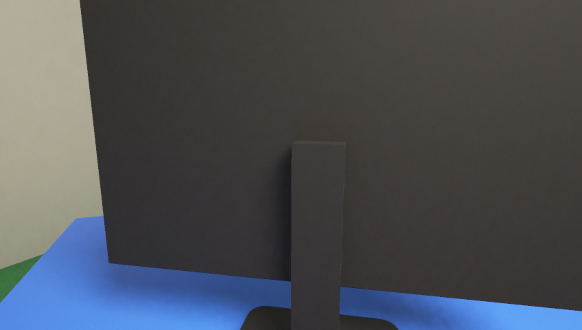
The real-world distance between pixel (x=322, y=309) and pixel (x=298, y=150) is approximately 7.2in.
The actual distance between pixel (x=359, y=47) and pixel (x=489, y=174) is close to 7.3in.
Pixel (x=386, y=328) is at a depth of 18.5in.
